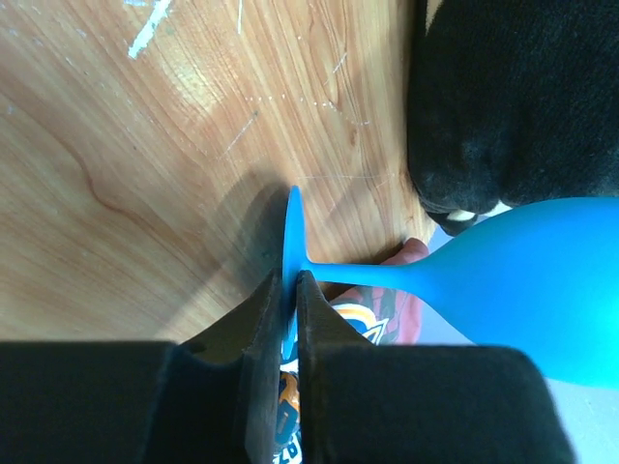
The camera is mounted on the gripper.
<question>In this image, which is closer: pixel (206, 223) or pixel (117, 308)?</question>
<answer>pixel (117, 308)</answer>
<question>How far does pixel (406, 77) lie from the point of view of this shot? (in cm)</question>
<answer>25.7</answer>
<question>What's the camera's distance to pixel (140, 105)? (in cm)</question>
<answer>10.8</answer>
